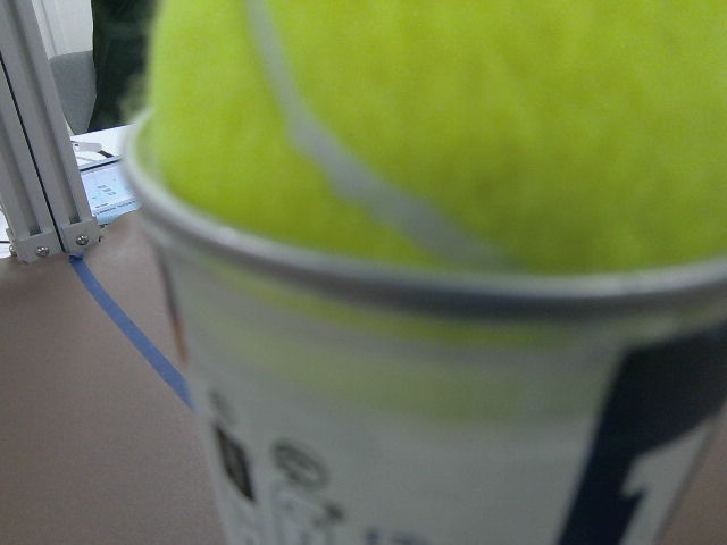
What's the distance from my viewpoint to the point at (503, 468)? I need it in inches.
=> 4
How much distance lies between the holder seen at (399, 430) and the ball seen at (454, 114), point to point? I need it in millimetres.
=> 60
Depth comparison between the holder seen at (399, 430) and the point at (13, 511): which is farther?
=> point at (13, 511)
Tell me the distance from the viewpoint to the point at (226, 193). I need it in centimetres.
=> 11
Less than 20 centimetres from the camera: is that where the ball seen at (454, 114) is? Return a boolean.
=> true
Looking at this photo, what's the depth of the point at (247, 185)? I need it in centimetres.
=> 11
